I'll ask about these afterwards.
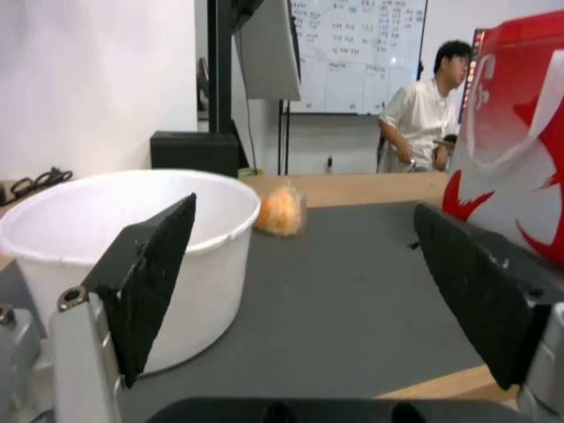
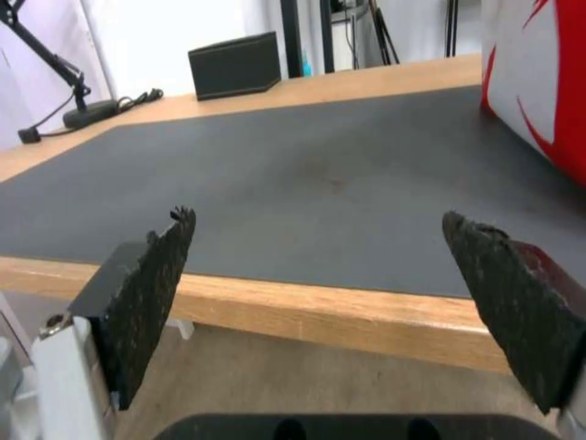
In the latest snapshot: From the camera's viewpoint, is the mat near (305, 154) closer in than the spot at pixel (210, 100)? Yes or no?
yes

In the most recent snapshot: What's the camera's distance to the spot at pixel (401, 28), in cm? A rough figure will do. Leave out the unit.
264

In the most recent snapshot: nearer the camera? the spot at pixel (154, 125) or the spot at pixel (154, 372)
spot at pixel (154, 125)

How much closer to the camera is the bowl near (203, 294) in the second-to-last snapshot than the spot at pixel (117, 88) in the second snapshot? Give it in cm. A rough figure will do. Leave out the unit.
77

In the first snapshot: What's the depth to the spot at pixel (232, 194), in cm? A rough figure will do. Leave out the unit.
38

